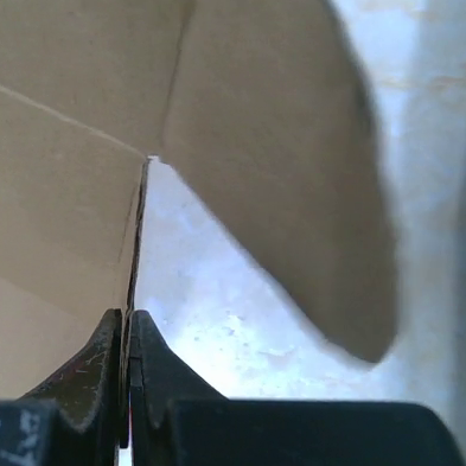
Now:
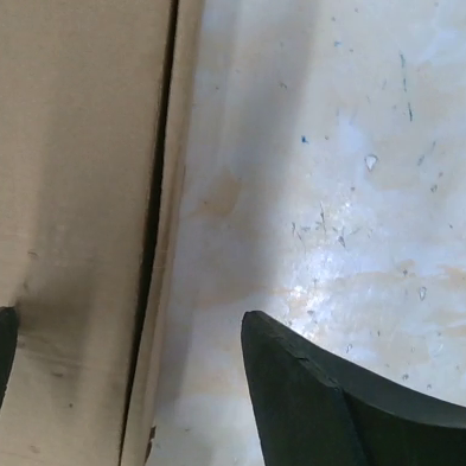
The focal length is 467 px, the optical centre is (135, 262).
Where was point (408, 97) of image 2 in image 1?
[182, 291]
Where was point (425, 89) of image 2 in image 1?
[190, 288]
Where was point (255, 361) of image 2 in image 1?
on the gripper
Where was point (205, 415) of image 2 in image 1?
out of view
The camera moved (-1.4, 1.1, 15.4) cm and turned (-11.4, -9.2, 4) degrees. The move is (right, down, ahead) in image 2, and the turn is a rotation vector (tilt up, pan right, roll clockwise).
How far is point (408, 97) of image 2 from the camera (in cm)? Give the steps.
Match in image 1: (182, 291)
Lens distortion: small
With the camera's turn undone = (182, 291) rotated by (11.4, 9.2, -4) degrees = (259, 191)
Shift in x = 259 - 408 = -149 px
Pixels from centre = 259 - 135 = 124 px
Depth = (focal length * move right - pixels from centre * move ahead) / shift = (467 * (-1.4) - 124 * 15.4) / (-149) = (-653.8 - 1909.6) / (-149) = -2563.4 / (-149) = 17.2 cm
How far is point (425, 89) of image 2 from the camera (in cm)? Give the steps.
Match in image 1: (190, 288)
Lens distortion: small
With the camera's turn undone = (190, 288) rotated by (11.4, 9.2, -4) degrees = (268, 187)
Shift in x = 268 - 425 = -157 px
Pixels from centre = 268 - 135 = 133 px
Depth = (focal length * move right - pixels from centre * move ahead) / shift = (467 * (-1.4) - 133 * 15.4) / (-157) = (-653.8 - 2048.2) / (-157) = -2702 / (-157) = 17.2 cm
